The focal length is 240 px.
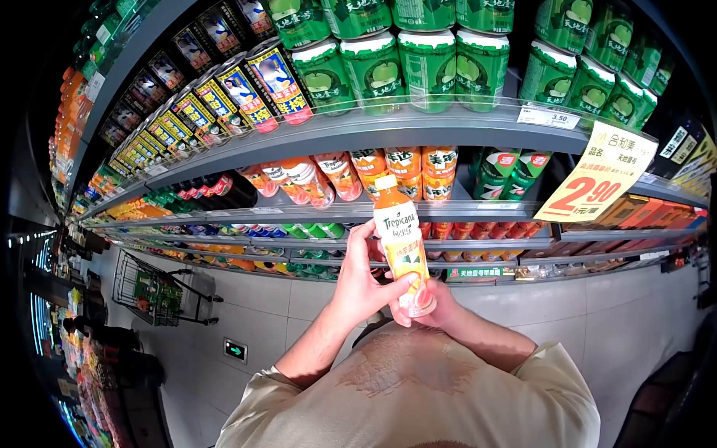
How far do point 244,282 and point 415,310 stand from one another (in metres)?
1.919

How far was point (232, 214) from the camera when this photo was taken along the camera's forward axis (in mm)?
638

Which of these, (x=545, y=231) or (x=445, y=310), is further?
(x=545, y=231)

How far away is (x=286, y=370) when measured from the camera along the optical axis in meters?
0.357

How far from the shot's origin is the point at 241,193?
1.994ft

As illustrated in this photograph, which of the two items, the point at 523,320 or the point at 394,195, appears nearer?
the point at 394,195

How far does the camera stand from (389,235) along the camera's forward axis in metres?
0.313

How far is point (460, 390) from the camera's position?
0.221 m

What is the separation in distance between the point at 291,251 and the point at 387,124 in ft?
3.465

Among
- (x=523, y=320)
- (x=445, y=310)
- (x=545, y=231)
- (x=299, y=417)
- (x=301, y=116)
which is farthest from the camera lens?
(x=523, y=320)

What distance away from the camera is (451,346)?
0.339m

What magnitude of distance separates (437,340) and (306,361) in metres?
0.232

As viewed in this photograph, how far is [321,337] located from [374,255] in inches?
6.22

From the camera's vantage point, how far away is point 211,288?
1.882 m

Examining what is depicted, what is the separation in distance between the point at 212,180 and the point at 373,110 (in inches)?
17.41

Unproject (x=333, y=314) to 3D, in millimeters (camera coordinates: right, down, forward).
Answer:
(-38, 135, 332)

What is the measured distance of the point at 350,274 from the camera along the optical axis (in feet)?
1.056

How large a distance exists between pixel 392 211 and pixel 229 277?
2094 millimetres

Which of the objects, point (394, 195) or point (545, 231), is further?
point (545, 231)

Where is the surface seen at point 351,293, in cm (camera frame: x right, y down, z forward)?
(-1.0, 9.7, 31.9)

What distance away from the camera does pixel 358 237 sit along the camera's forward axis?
0.328 meters

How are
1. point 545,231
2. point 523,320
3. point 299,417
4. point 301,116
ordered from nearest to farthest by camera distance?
point 299,417
point 301,116
point 545,231
point 523,320

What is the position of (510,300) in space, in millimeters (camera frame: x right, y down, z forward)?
(1021, 513, 1277)
